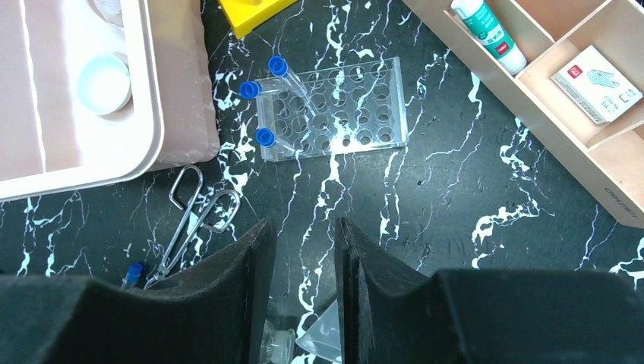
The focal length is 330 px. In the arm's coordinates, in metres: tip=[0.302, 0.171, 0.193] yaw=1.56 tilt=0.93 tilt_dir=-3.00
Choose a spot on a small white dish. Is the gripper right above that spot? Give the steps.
Small white dish: at (103, 90)
Where the gripper would land: (347, 209)
Gap right in the image ≈ -0.257 m
Gap up in the image ≈ 0.129 m
Image right, in the arm's axes = (cos(yaw), sin(yaw)) = (cos(1.56), sin(1.56)) = (0.011, 1.000)
Image up, in the arm's axes = (-sin(yaw), cos(yaw)) = (-1.000, 0.011)
Move = gap right × image right + gap up × image up = -0.257 × (0.011, 1.000) + 0.129 × (-1.000, 0.011) = (-0.132, -0.256) m
Target = tip + move = (0.302, 0.171) + (-0.132, -0.256) = (0.170, -0.085) m
Distance to move = √((-0.132)² + (-0.256)²) = 0.288 m
Lined up (within 0.02 m)? 0.288 ≥ 0.02, so no
